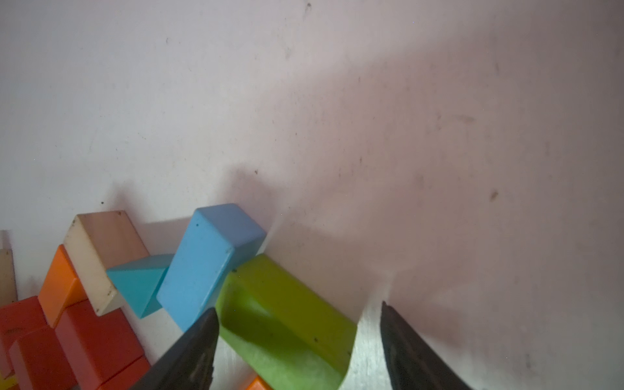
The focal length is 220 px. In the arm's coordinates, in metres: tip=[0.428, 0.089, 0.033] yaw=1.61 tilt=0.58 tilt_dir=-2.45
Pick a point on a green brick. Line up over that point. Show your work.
Green brick: pixel (287, 324)
Spot straight below the gripper: (303, 319)
Gap right in the image ~ -0.004 m
Gap up in the image ~ 0.000 m
Image right, in the arm's axes = (cos(yaw), sin(yaw)) = (cos(1.61), sin(1.61)) = (-0.039, 0.999)
Image up, in the arm's axes = (-sin(yaw), cos(yaw)) = (-0.999, -0.039)
Move = gap right * image right + gap up * image up = -0.004 * (-0.039, 0.999) + 0.000 * (-0.999, -0.039) = (0.000, -0.004) m
Goal = tip + move = (0.428, 0.089) + (0.000, -0.004) = (0.428, 0.085) m
Distance to move = sqrt(0.000**2 + (-0.004)**2) = 0.004 m
Lined up already (within 0.02 m)? 0.004 < 0.02, so yes
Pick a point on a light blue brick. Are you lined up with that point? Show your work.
Light blue brick: pixel (206, 266)
Spot straight below the gripper: (303, 319)
Gap right in the image ~ -0.047 m
Gap up in the image ~ 0.018 m
Image right, in the arm's axes = (cos(yaw), sin(yaw)) = (cos(1.61), sin(1.61)) = (-0.039, 0.999)
Image up, in the arm's axes = (-sin(yaw), cos(yaw)) = (-0.999, -0.039)
Move = gap right * image right + gap up * image up = -0.047 * (-0.039, 0.999) + 0.018 * (-0.999, -0.039) = (-0.016, -0.048) m
Goal = tip + move = (0.428, 0.089) + (-0.016, -0.048) = (0.412, 0.041) m
Distance to move = sqrt((-0.016)**2 + (-0.048)**2) = 0.051 m
Lined up (within 0.02 m)? 0.051 >= 0.02, so no
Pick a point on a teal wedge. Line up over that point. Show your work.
Teal wedge: pixel (139, 283)
Spot straight below the gripper: (303, 319)
Gap right in the image ~ -0.098 m
Gap up in the image ~ 0.002 m
Image right, in the arm's axes = (cos(yaw), sin(yaw)) = (cos(1.61), sin(1.61)) = (-0.039, 0.999)
Image up, in the arm's axes = (-sin(yaw), cos(yaw)) = (-0.999, -0.039)
Move = gap right * image right + gap up * image up = -0.098 * (-0.039, 0.999) + 0.002 * (-0.999, -0.039) = (0.002, -0.098) m
Goal = tip + move = (0.428, 0.089) + (0.002, -0.098) = (0.430, -0.009) m
Distance to move = sqrt(0.002**2 + (-0.098)**2) = 0.098 m
Lined up already (within 0.02 m)? 0.098 >= 0.02, so no
